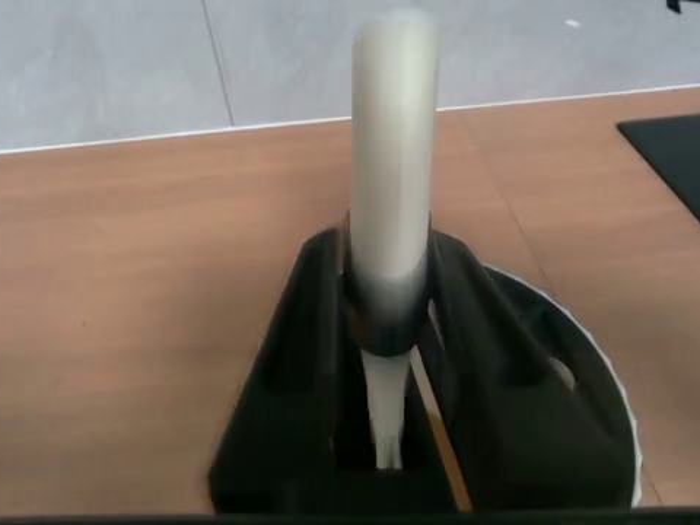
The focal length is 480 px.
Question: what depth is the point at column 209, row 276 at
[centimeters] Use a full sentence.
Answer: The point at column 209, row 276 lies at roughly 48 centimetres from the camera.

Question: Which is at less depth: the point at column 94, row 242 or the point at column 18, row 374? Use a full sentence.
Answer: Looking at the point at column 94, row 242 and the point at column 18, row 374, the camera sits closer to the point at column 18, row 374.

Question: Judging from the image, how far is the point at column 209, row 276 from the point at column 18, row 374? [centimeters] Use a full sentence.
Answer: The estimated distance from the point at column 18, row 374 to the point at column 209, row 276 is 18 centimetres.

